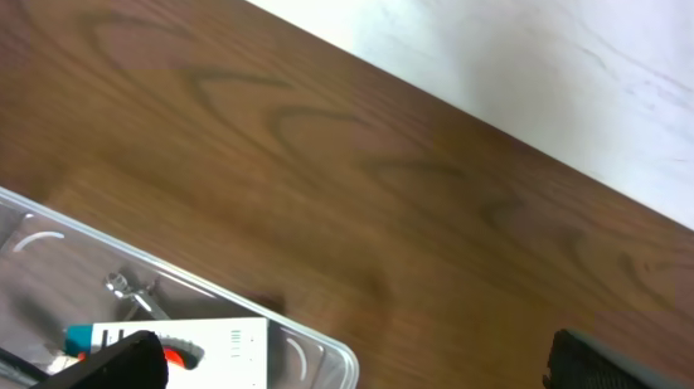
How far are the pincers' tips from the carded pliers located at (202, 359), in m? Round it. -> Around 0.26m to the carded pliers located at (202, 359).
how far ahead of the gripper tips is the container located at (326, 348) along its axis
I need it in m. Round it. -> 0.22m.
Is the container located at (326, 348) left or right of the gripper, and by how much, in m? Round it. -> Probably 0.02m left.
